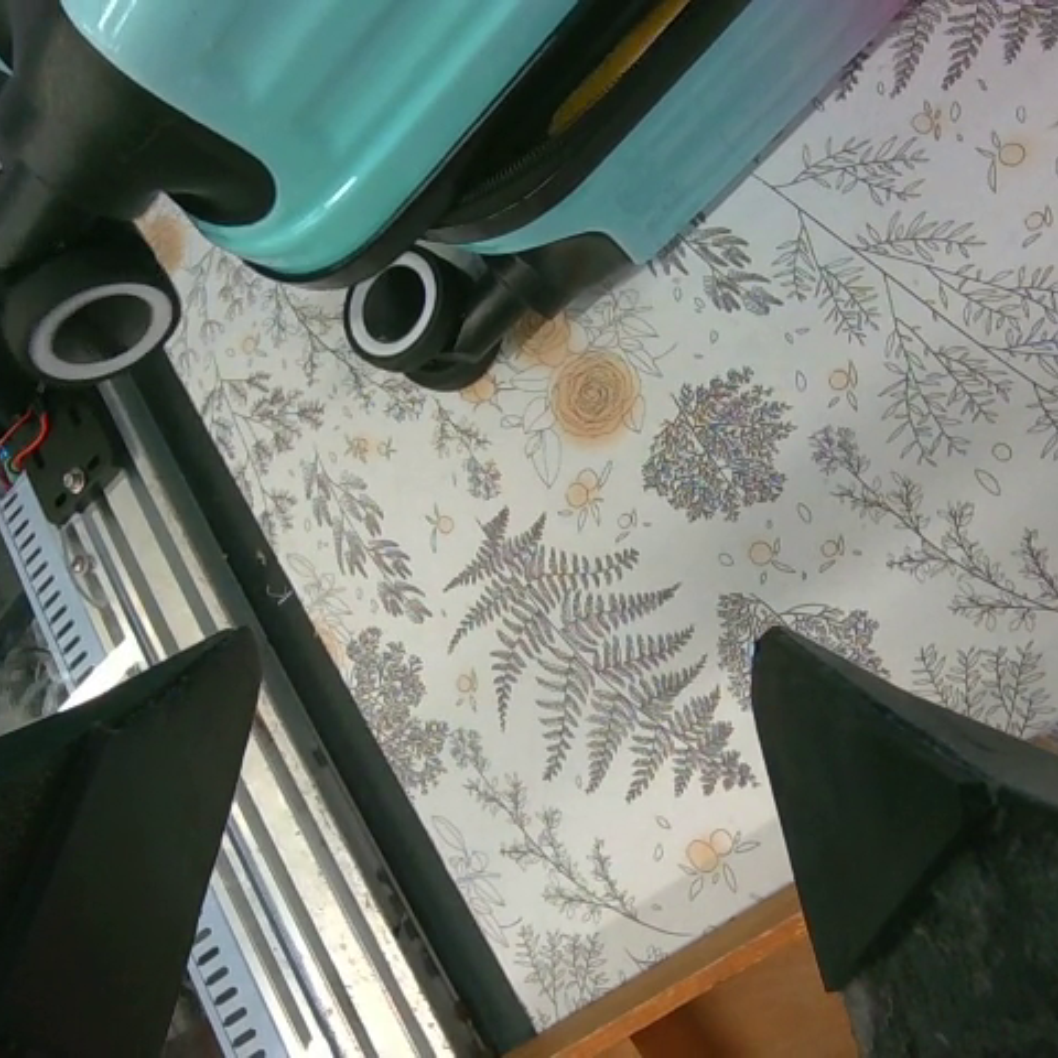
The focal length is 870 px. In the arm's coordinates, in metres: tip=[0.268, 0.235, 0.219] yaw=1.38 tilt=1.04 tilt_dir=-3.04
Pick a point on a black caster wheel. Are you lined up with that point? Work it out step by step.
Black caster wheel: at (402, 318)
Going straight down, the gripper lands at: (748, 631)
Error right in the image: about -0.129 m
Error up in the image: about 0.132 m
Image right, in the arm's axes = (cos(yaw), sin(yaw)) = (cos(1.38), sin(1.38)) = (0.190, 0.982)
Image up, in the arm's axes = (-sin(yaw), cos(yaw)) = (-0.982, 0.190)
Move = error right * image right + error up * image up = -0.129 * (0.190, 0.982) + 0.132 * (-0.982, 0.190) = (-0.154, -0.102) m
New position = tip + move = (0.268, 0.235) + (-0.154, -0.102) = (0.114, 0.133) m
Length of the move = sqrt((-0.154)^2 + (-0.102)^2) = 0.185 m
Lined up (within 0.02 m)? 0.185 >= 0.02, so no
